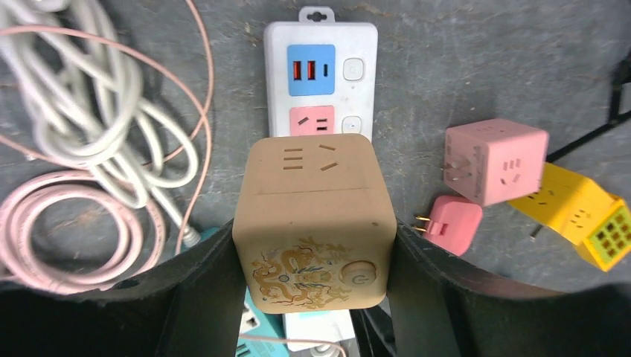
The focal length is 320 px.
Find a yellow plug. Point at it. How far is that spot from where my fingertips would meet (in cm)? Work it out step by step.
Where the fingertips would meet: at (316, 219), depth ≈ 14.9 cm
Yellow plug: at (585, 213), depth ≈ 31.6 cm
Forward = object depth − fingertip depth = 31.6 − 14.9 = 16.7 cm
Right of the fingertips ≈ 26.6 cm
Down from the fingertips ≈ 1.5 cm
Total distance = √(forward² + right² + down²) = √(16.7² + 26.6² + 1.5²) = 31.4 cm
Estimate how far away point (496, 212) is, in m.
0.366
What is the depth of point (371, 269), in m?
0.117
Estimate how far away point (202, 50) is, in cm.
22.8
